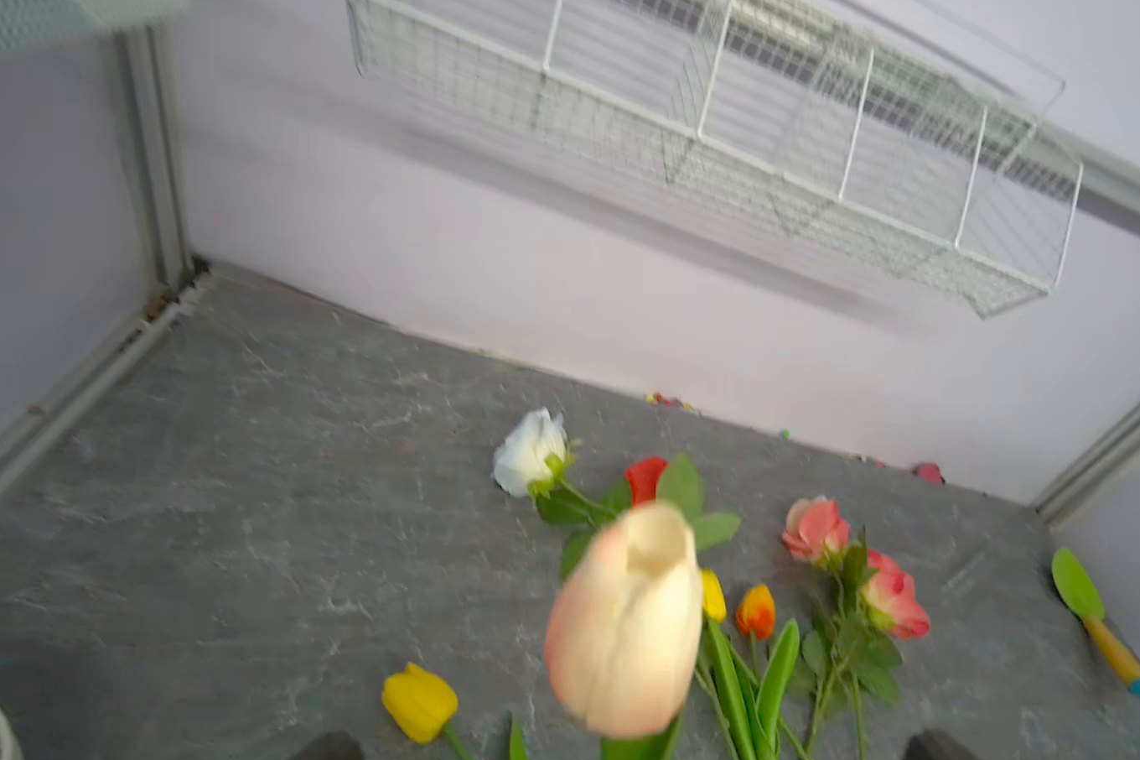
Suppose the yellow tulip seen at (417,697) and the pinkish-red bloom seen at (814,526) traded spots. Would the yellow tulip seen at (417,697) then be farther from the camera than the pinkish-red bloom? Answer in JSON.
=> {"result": "yes"}
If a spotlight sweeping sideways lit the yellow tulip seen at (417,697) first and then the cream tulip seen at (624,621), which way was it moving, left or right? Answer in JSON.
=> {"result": "right"}
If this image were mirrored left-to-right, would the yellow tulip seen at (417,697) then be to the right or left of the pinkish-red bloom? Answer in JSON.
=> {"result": "right"}
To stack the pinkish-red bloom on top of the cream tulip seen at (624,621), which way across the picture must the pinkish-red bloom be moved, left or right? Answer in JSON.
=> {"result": "left"}
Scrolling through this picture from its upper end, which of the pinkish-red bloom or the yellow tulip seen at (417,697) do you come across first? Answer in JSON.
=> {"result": "the pinkish-red bloom"}
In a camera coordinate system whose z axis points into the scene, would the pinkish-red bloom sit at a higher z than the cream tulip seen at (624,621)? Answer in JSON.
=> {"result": "yes"}
